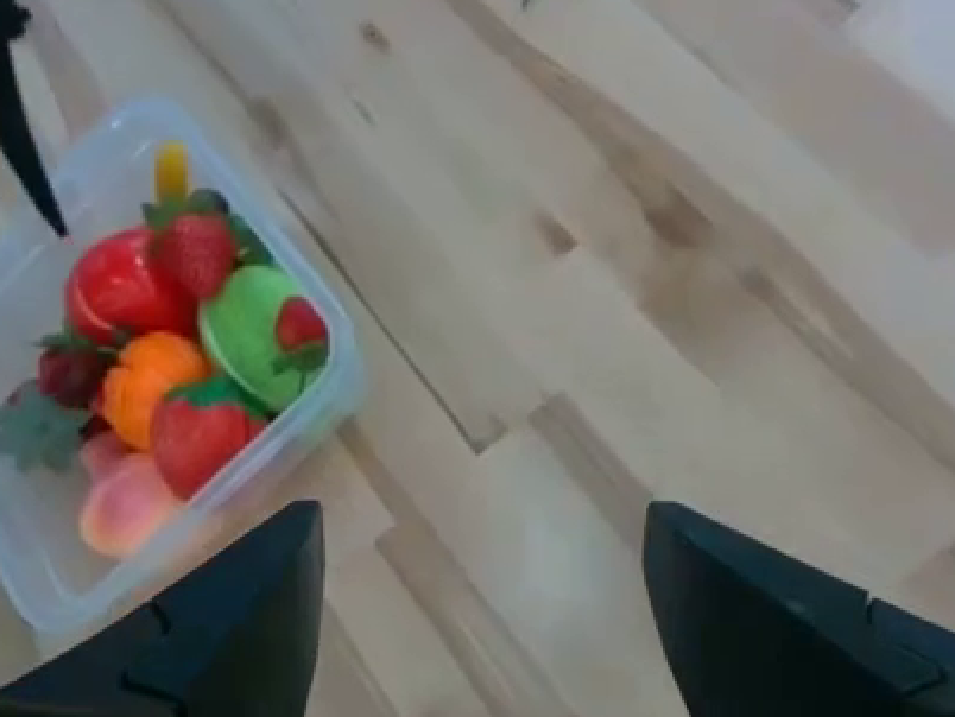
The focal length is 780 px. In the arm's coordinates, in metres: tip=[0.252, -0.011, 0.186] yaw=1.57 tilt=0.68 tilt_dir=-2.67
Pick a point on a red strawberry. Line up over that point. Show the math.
Red strawberry: at (193, 240)
Spot straight below the gripper: (639, 564)
Gap right in the picture: about -0.160 m
Gap up in the picture: about 0.125 m
Picture right, in the arm's axes = (cos(yaw), sin(yaw)) = (cos(1.57), sin(1.57)) = (0.001, 1.000)
Picture up, in the arm's axes = (-sin(yaw), cos(yaw)) = (-1.000, 0.001)
Move = gap right * picture right + gap up * picture up = -0.160 * (0.001, 1.000) + 0.125 * (-1.000, 0.001) = (-0.125, -0.160) m
Goal = tip + move = (0.252, -0.011) + (-0.125, -0.160) = (0.127, -0.171) m
Length of the move = sqrt((-0.125)^2 + (-0.160)^2) = 0.203 m
Lined up before moving (within 0.02 m)? 0.203 >= 0.02, so no
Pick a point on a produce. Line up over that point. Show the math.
Produce: at (162, 362)
Spot straight below the gripper: (639, 564)
Gap right in the picture: about -0.178 m
Gap up in the picture: about 0.079 m
Picture right, in the arm's axes = (cos(yaw), sin(yaw)) = (cos(1.57), sin(1.57)) = (0.001, 1.000)
Picture up, in the arm's axes = (-sin(yaw), cos(yaw)) = (-1.000, 0.001)
Move = gap right * picture right + gap up * picture up = -0.178 * (0.001, 1.000) + 0.079 * (-1.000, 0.001) = (-0.079, -0.178) m
Goal = tip + move = (0.252, -0.011) + (-0.079, -0.178) = (0.173, -0.189) m
Length of the move = sqrt((-0.079)^2 + (-0.178)^2) = 0.195 m
Lined up before moving (within 0.02 m)? 0.195 >= 0.02, so no
